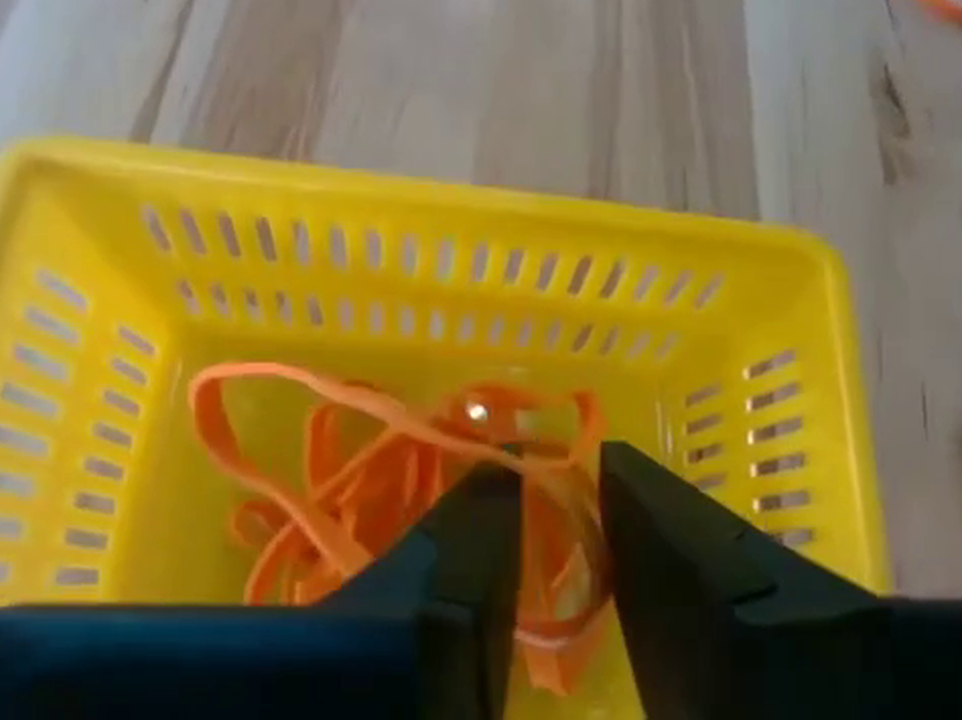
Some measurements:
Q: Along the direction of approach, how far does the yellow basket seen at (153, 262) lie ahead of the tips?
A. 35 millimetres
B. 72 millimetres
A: A
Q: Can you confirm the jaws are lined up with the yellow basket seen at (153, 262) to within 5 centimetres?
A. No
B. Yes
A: A
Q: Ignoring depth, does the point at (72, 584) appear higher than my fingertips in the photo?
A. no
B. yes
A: A
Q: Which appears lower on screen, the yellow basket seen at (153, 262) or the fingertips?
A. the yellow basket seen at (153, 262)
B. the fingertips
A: B
